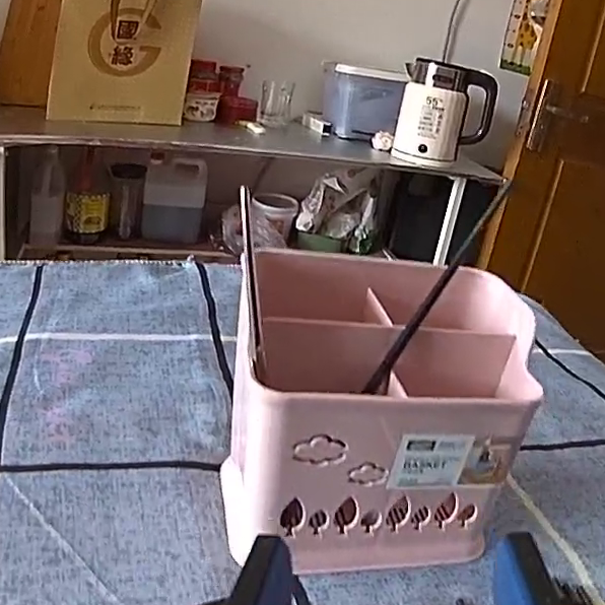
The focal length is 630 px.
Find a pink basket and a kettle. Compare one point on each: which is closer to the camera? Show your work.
Pink basket: pixel (395, 478), depth ≈ 30.7 cm
Kettle: pixel (428, 134), depth ≈ 128.5 cm
Comparison: 30.7 < 128.5
Closer: pink basket
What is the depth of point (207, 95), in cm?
133.5
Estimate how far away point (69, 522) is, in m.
0.30
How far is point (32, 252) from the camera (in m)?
1.35
